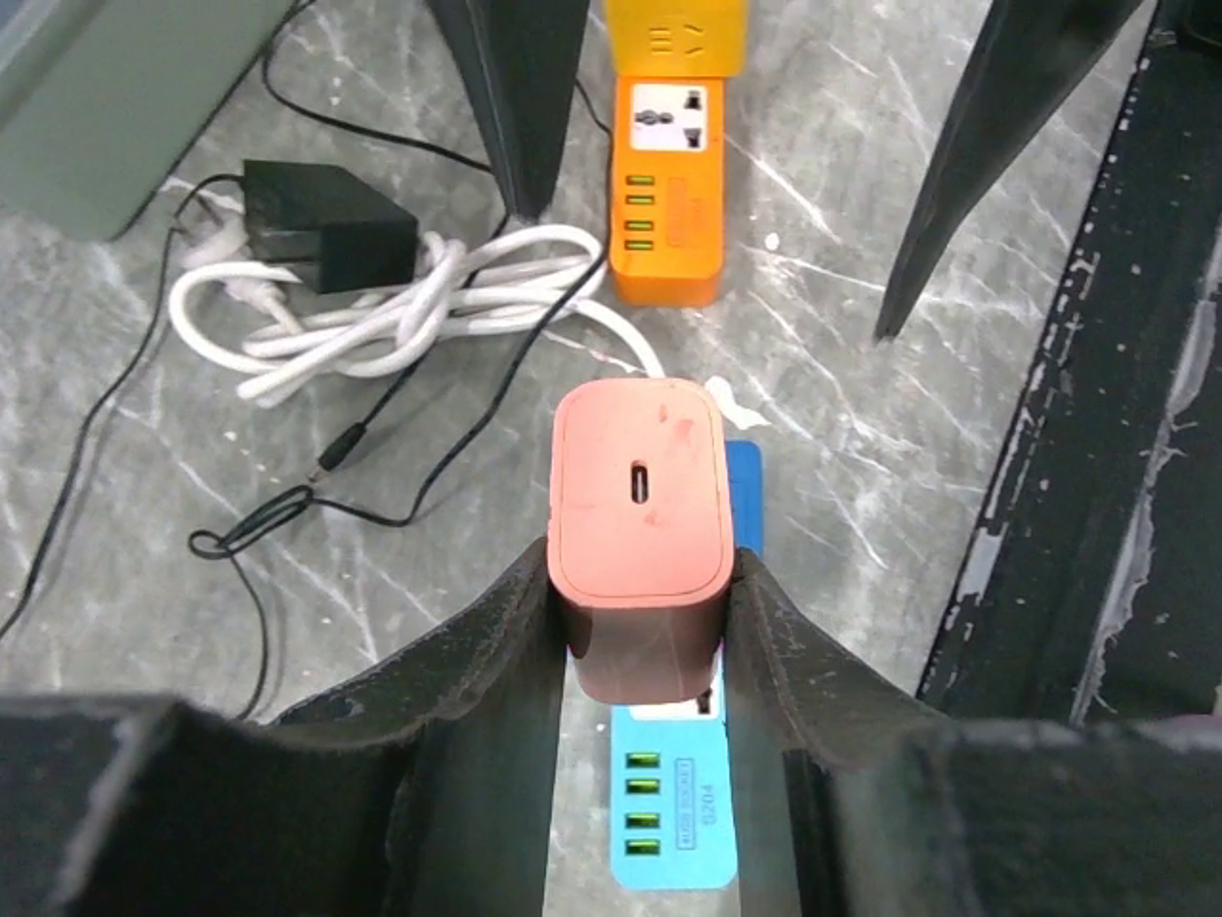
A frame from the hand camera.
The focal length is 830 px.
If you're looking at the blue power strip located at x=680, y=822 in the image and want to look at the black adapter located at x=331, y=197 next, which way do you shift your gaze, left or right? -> left
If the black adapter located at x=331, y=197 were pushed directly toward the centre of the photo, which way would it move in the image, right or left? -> right
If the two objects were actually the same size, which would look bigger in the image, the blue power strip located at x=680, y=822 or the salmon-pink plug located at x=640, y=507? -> the salmon-pink plug
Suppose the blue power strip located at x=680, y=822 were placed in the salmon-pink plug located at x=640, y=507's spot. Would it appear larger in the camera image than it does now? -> yes
